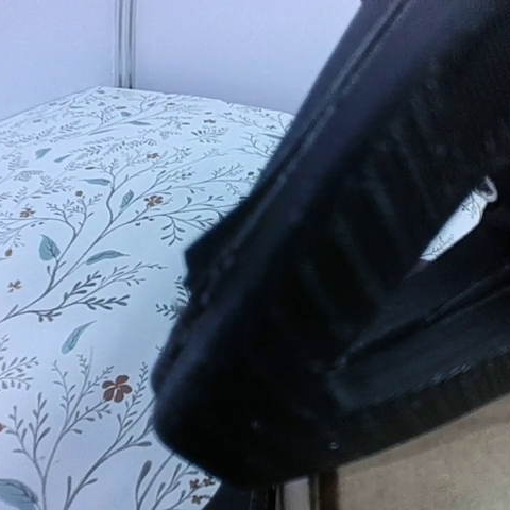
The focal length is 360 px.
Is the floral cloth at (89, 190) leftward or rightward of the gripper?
Left

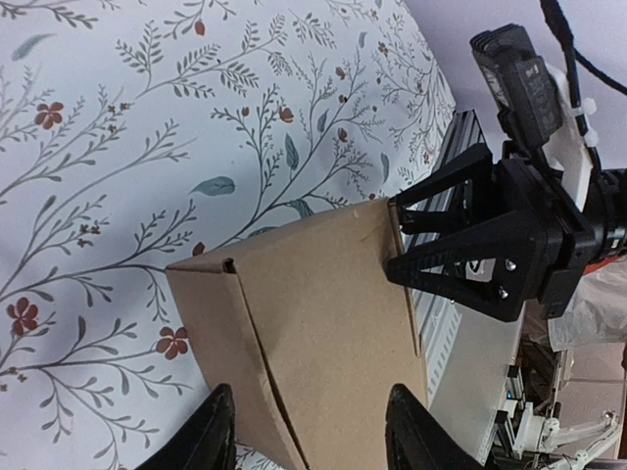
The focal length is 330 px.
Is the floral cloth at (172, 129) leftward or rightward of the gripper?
Left

